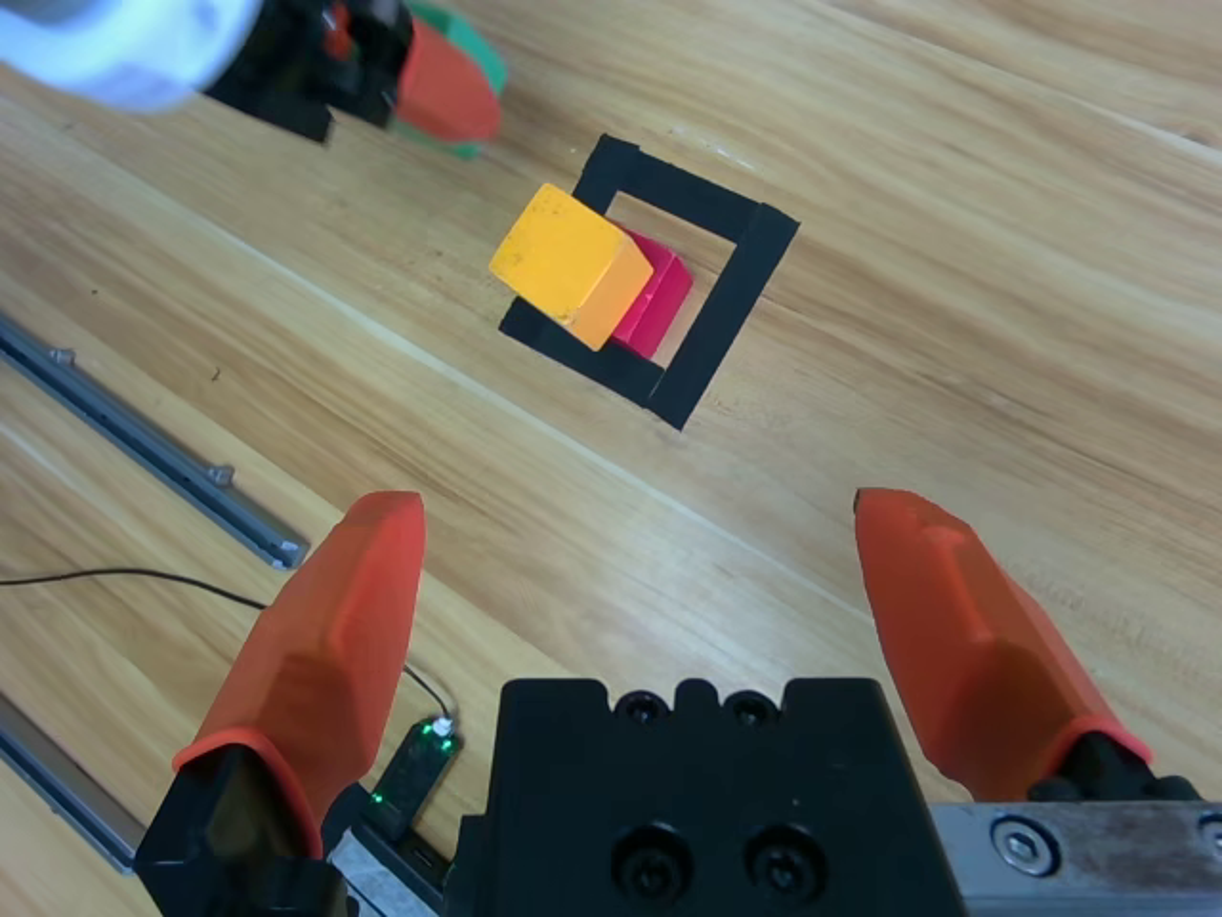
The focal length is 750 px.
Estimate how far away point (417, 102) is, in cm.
24.2
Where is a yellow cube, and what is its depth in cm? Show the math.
Location: (569, 264)
Edges: (515, 224), (630, 306)
Size in the image = sqrt((630 - 515)**2 + (306 - 224)**2) = 141 px
Actual size ~ 5.2 cm
Distance from the camera = focal length * actual size / size in the image = 750 * 5.2 / 141 = 27.7 cm
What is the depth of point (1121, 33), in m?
0.287
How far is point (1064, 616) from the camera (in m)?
0.285
